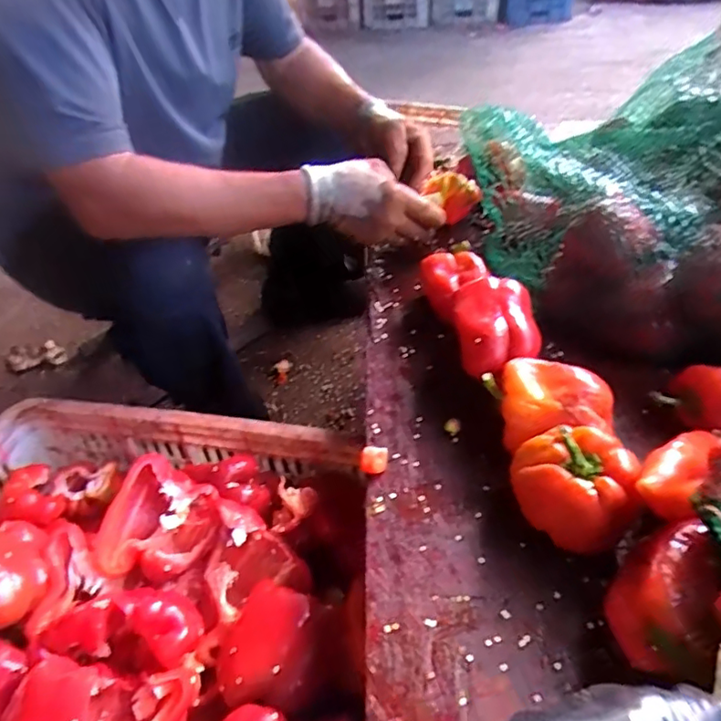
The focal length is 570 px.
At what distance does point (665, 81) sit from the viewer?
0.685m

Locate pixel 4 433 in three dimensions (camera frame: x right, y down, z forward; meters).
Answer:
(-0.402, 0.082, 0.642)

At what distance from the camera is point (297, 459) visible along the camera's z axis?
24.87 inches

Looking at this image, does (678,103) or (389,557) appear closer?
(389,557)

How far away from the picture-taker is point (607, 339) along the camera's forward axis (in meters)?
0.554

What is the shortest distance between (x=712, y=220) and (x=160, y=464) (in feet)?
1.825

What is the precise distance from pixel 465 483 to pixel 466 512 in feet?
0.091

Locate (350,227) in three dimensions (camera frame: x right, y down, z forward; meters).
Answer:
(-0.012, -0.151, 0.647)

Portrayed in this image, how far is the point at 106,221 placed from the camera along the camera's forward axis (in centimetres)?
59.6

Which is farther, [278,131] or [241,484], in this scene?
[278,131]

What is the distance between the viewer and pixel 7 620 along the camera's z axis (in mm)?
465

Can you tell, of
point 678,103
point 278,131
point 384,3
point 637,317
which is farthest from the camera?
point 384,3

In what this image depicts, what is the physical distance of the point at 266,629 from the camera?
46.9cm

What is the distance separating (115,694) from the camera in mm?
449

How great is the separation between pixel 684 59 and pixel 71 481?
889 mm

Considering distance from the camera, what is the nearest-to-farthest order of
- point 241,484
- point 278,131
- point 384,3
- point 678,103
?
point 241,484 → point 678,103 → point 278,131 → point 384,3

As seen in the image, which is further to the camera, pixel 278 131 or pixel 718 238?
pixel 278 131

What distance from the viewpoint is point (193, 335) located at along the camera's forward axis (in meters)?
0.698

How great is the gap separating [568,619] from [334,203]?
458mm

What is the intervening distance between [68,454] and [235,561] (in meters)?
0.313

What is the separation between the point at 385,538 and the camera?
1.448 ft

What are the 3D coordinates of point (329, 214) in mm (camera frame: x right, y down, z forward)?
(-34, -163, 638)

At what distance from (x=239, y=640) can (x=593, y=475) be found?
0.314 metres
